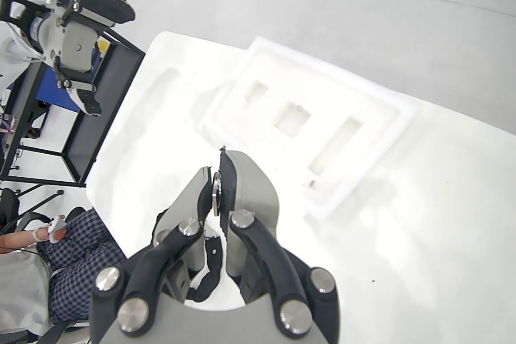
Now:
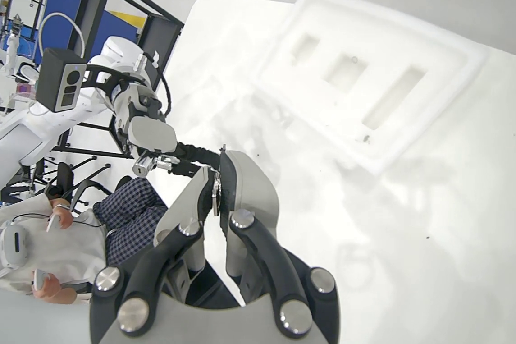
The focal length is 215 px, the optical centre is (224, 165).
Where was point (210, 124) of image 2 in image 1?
[166, 160]
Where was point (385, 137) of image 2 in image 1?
[329, 183]
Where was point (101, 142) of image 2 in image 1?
[52, 169]
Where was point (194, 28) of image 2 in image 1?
[153, 62]
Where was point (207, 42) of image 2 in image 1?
[165, 77]
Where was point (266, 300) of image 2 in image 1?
on the gripper
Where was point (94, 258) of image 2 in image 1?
[34, 303]
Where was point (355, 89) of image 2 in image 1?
[301, 135]
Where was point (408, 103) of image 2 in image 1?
[348, 151]
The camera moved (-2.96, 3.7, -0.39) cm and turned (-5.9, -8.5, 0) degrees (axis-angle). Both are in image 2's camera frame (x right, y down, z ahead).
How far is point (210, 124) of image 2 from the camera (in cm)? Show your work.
Same point in image 1: (166, 160)
Lens distortion: small
With the camera's turn undone = (166, 160) rotated by (5.9, 8.5, 0) degrees = (199, 138)
Parallax in y = 138 - 124 = 14 px
Pixels from centre = 138 - 165 = -27 px
Depth = (focal length × move down - pixels from centre × move ahead) / parallax = (215 × 3.7 - (-27) × (-0.39)) / 14 = (795.5 - 10.53) / 14 = 784.97 / 14 = 56.1 cm
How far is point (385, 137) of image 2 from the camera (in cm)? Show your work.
Same point in image 1: (329, 183)
Lens distortion: too large to triangulate
Depth by eye ≈ 30.4 cm
